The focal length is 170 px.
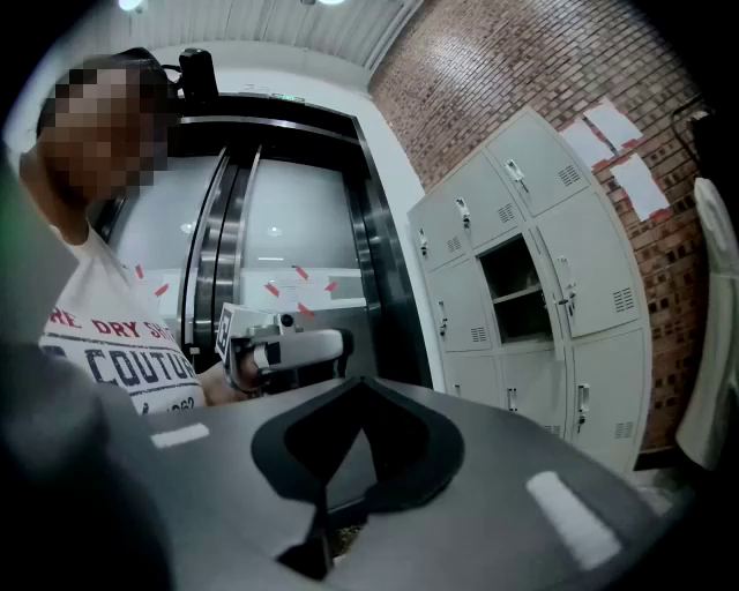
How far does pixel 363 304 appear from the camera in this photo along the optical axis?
1.02 m

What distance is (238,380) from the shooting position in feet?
0.49

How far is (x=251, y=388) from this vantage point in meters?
0.15

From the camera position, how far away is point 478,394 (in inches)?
27.25

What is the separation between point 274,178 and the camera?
3.208ft

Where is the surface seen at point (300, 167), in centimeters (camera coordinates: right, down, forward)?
(-51.8, -94.8, 110.3)

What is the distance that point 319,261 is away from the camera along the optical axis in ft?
3.17

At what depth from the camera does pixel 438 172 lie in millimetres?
1287

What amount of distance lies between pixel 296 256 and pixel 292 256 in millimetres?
19

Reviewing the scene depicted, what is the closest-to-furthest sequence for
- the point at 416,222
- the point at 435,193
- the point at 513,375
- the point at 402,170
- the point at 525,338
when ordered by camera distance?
the point at 513,375, the point at 525,338, the point at 435,193, the point at 416,222, the point at 402,170

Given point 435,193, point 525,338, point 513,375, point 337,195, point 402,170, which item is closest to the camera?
point 513,375

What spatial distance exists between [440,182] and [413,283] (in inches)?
23.29

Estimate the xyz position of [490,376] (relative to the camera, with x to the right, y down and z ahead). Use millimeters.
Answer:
(544, 377, 652)

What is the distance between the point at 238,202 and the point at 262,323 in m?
1.07

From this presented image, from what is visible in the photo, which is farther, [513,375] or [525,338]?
[525,338]

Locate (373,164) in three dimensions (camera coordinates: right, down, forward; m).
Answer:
(0.031, -0.970, 1.139)

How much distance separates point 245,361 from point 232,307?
2.61 inches

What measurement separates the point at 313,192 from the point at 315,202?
10.0 cm

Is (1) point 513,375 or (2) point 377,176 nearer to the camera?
(1) point 513,375

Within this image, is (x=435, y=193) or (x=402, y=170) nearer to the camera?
(x=435, y=193)

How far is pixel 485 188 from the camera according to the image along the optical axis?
0.63 meters

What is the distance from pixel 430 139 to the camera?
50.53 inches

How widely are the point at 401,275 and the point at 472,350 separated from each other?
1.715 ft
